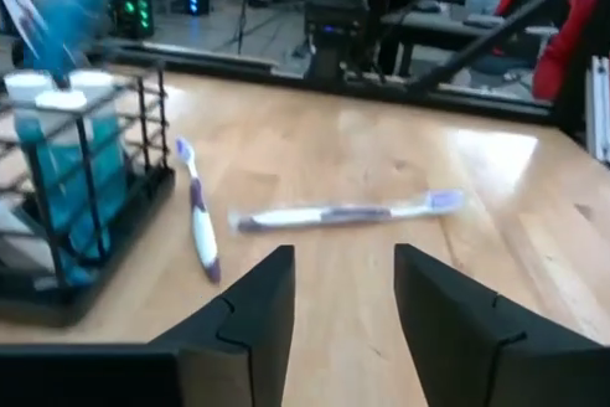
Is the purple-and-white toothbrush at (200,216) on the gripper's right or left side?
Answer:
left
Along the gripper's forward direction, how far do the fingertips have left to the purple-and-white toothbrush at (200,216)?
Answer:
approx. 16.5 cm
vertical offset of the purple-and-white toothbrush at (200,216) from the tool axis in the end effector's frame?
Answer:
down: 6.2 cm
